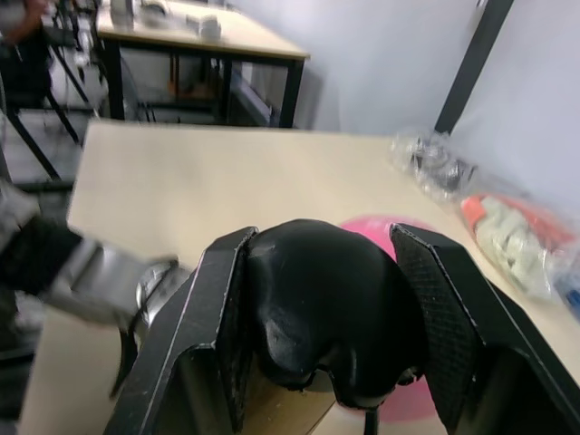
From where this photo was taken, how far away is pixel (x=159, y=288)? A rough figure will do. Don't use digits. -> two hundred eighty-six millimetres
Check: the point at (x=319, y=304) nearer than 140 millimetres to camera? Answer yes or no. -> yes
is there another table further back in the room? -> Yes, behind the near one.
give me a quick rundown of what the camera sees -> Two black gripper fingers are at the bottom of the frame with a glossy black object between them, over a pale tabletop. Something pink and flat lies on the table behind the gripper, and clear plastic bags with stuff in them sit along the right side. A blurry robotic-looking part is on the left, with a second table in the background.
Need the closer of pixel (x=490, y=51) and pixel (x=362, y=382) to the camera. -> pixel (x=362, y=382)
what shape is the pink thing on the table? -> Looks round or oval, partly hidden by the gripper.
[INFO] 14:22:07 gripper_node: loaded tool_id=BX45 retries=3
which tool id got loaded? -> BX45
